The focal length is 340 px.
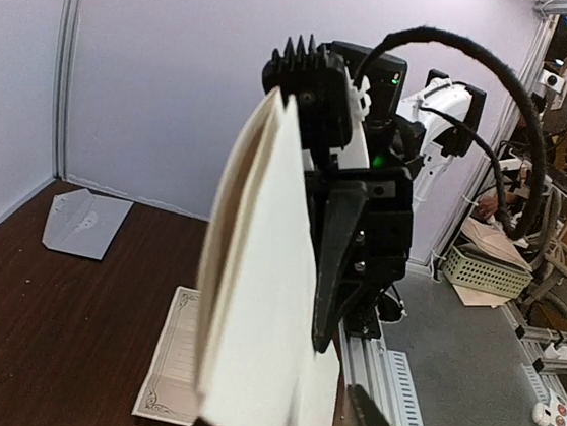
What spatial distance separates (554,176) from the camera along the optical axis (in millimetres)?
582

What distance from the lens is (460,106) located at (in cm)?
40.1

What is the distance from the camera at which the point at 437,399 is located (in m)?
0.48

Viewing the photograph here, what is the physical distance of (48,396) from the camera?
316 mm

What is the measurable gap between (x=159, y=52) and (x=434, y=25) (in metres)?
0.58

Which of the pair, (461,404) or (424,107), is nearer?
(424,107)

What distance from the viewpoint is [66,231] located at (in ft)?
1.91

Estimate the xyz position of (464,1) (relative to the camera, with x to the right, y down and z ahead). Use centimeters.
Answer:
(37.4, -44.3, 55.1)

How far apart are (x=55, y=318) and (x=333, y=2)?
738 mm

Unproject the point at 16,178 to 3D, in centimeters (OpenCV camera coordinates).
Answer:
(-58.9, -8.1, 59.8)

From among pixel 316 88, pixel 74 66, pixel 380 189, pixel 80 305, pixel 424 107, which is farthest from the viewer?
pixel 74 66

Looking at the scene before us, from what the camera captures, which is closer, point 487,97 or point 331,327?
point 331,327

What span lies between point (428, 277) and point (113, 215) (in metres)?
0.77

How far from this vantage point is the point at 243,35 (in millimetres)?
625

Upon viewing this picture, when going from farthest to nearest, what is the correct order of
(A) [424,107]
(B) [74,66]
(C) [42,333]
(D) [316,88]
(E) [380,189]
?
(B) [74,66] → (C) [42,333] → (A) [424,107] → (E) [380,189] → (D) [316,88]

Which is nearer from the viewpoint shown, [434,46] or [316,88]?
[316,88]

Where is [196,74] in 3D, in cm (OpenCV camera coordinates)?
(-18.3, -29.1, 66.6)

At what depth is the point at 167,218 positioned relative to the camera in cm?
72.4

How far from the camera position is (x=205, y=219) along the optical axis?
76.6 cm

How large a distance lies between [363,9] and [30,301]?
78.7cm

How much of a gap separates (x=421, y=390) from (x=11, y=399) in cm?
60.9

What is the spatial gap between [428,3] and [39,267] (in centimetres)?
88.6

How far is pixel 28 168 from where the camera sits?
63.5cm
